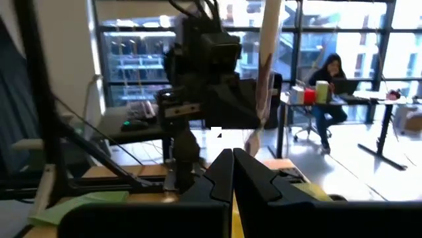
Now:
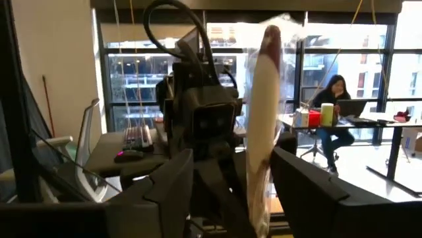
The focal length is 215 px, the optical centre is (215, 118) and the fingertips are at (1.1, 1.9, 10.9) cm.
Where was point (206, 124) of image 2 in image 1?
[216, 61]
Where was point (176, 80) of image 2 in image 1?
[185, 34]
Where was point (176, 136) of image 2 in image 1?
[185, 83]
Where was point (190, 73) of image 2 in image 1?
[196, 26]
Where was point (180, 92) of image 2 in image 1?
[190, 41]
